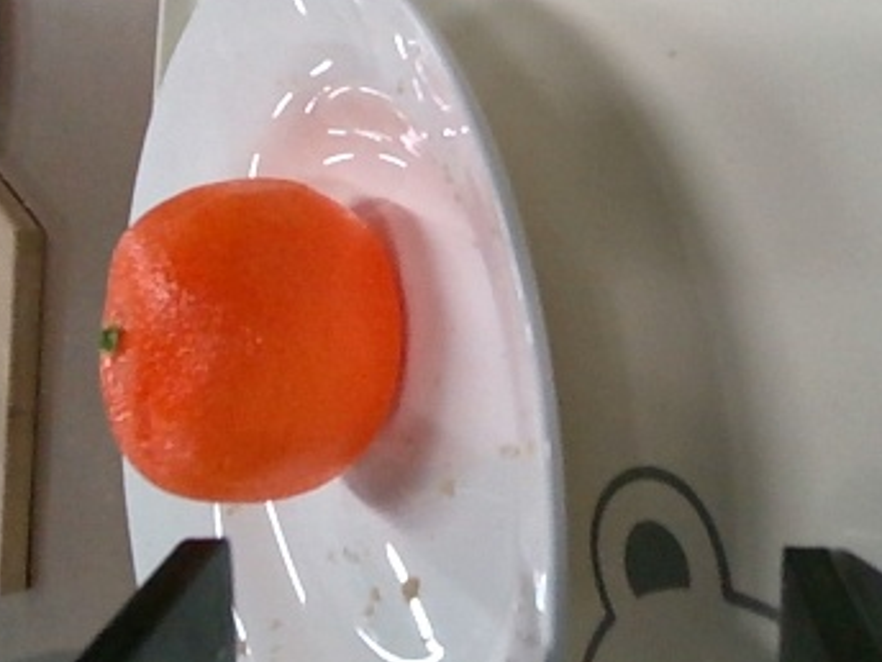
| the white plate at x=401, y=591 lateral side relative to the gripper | left |
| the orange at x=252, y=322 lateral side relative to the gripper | left |
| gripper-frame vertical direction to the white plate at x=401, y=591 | down |
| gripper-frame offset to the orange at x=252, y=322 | left by 0.055 m, up by 0.033 m, forward by 0.041 m |
